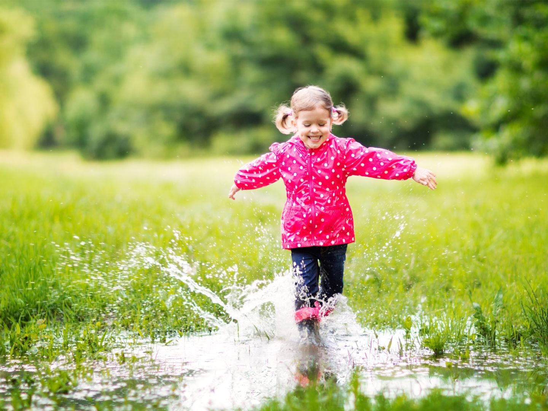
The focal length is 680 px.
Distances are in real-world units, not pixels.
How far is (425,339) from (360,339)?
49 centimetres

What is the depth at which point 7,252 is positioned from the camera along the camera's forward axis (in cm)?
584

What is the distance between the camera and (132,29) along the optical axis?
2380 inches

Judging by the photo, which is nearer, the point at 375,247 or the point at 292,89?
the point at 375,247

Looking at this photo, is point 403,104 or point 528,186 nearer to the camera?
point 528,186

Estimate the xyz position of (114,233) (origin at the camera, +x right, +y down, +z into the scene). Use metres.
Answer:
(-1.53, 0.27, 6.63)

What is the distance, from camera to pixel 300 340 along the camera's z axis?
15.0 feet

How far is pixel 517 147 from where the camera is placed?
13.9 m

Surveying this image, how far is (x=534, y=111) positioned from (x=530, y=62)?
98 centimetres

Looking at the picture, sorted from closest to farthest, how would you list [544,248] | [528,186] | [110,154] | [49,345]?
[49,345] → [544,248] → [528,186] → [110,154]

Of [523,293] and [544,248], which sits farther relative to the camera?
[544,248]

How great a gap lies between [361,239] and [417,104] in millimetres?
28713

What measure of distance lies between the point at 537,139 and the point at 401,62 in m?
22.2

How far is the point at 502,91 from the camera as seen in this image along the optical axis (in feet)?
45.9

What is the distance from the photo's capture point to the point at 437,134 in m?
35.5

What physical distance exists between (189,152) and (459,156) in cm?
1957

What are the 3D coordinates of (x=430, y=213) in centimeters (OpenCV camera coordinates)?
(203, 11, 881)

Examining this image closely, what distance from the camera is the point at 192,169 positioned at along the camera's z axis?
831 inches

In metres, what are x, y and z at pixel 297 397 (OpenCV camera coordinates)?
(0.12, 0.96, 3.40)

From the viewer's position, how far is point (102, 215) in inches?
301

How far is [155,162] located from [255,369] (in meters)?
28.2

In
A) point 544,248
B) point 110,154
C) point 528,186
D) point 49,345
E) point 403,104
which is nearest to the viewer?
point 49,345

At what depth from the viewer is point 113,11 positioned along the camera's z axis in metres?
63.4
